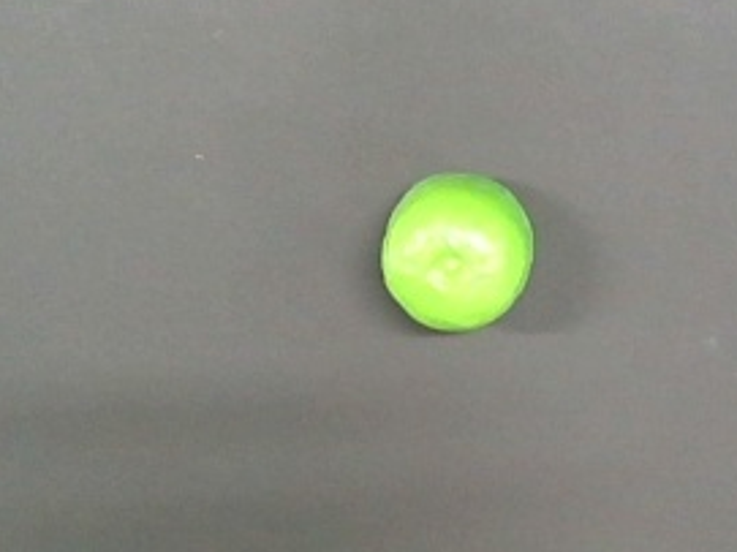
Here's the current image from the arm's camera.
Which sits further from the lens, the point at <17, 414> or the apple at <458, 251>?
point at <17, 414>
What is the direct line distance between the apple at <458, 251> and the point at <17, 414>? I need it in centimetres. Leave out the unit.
28.4
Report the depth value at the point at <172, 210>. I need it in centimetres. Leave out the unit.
58.8
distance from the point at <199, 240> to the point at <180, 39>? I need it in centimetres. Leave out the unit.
10.6
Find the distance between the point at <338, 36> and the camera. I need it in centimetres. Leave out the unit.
55.7
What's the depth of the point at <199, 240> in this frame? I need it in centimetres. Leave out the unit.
58.9
